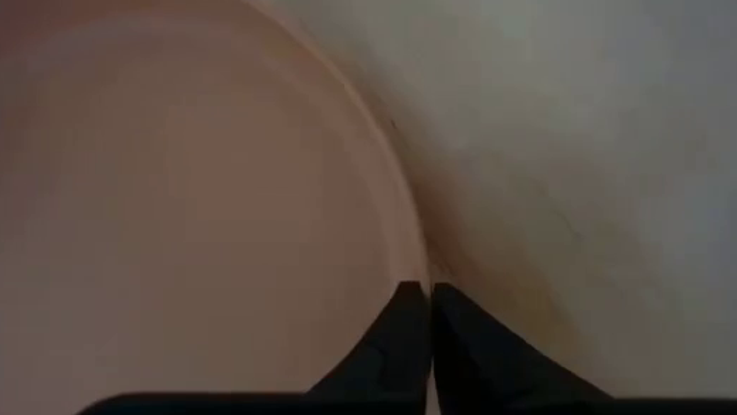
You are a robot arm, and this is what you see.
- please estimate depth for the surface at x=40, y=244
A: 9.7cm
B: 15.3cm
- B
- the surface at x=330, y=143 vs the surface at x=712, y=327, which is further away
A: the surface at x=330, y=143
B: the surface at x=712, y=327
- A
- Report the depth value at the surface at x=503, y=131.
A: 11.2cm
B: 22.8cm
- A
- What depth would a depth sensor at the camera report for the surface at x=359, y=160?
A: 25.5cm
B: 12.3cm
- B
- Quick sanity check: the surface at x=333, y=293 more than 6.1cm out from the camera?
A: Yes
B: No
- A
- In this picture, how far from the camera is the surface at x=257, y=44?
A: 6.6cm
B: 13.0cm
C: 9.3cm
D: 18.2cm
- B
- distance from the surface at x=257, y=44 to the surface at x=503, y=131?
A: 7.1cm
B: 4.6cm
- A
